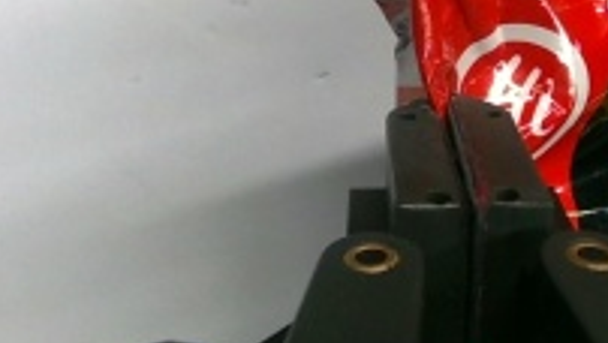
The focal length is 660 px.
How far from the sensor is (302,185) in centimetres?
18.5

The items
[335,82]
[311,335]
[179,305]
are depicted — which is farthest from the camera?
[335,82]

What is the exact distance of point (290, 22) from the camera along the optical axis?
0.646 ft

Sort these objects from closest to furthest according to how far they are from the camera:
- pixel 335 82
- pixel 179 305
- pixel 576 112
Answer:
pixel 576 112
pixel 179 305
pixel 335 82

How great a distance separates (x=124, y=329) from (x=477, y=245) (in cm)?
11.6

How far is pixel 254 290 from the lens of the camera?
17.6 cm

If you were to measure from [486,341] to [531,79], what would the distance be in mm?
52

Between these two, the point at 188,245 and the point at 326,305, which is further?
the point at 188,245

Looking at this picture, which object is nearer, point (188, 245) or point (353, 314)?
point (353, 314)

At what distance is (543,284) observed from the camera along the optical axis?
0.070 metres

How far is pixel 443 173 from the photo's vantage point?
8.7cm

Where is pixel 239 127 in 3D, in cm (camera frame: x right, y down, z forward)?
(-1.8, -1.3, 18.7)

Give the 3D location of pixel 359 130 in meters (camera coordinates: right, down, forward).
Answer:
(0.017, -0.012, 0.191)

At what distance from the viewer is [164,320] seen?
0.172 m

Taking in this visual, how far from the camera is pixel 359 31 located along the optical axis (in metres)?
0.199

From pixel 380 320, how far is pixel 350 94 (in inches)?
5.31

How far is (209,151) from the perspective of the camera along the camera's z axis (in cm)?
18.4

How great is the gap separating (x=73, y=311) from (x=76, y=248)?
0.015 m

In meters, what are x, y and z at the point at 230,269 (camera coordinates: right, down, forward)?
(-0.019, 0.025, 0.177)

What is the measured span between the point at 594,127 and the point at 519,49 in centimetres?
2.4

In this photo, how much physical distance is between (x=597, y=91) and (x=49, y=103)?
139mm

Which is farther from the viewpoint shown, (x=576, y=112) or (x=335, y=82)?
(x=335, y=82)

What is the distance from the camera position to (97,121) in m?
0.183
